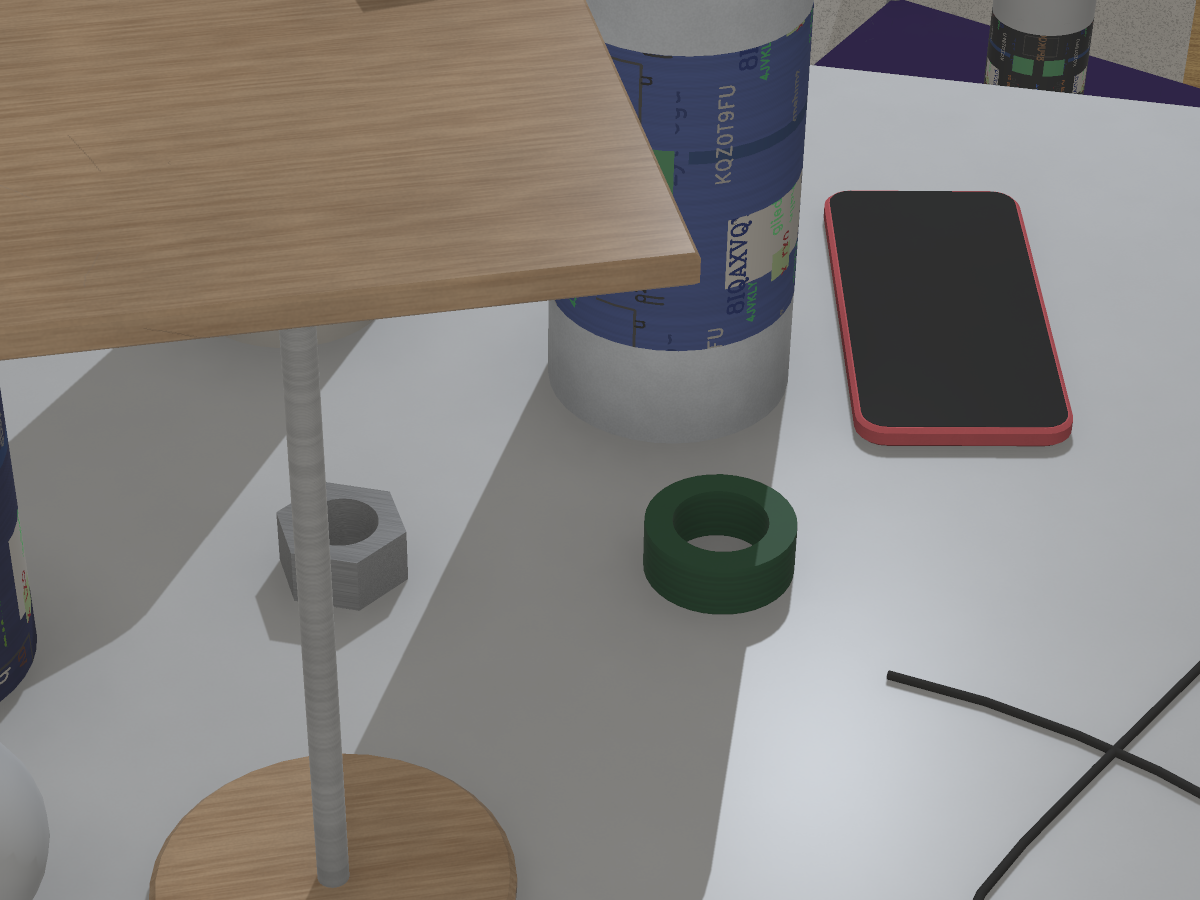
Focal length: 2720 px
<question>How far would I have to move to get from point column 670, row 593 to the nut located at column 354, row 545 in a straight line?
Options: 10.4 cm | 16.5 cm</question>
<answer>10.4 cm</answer>
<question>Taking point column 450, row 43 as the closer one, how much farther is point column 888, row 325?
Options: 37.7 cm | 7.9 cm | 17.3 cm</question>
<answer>37.7 cm</answer>
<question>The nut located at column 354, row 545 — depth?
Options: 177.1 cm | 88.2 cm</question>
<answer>88.2 cm</answer>
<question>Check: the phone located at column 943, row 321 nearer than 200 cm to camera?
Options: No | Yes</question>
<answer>Yes</answer>
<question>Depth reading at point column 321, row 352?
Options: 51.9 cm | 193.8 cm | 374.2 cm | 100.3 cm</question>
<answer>100.3 cm</answer>
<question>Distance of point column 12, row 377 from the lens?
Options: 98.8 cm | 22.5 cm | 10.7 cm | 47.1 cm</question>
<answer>98.8 cm</answer>
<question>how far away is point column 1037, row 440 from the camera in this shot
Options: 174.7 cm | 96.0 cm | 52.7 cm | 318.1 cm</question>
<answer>96.0 cm</answer>
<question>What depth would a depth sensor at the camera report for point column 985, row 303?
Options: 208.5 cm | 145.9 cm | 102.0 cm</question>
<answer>102.0 cm</answer>
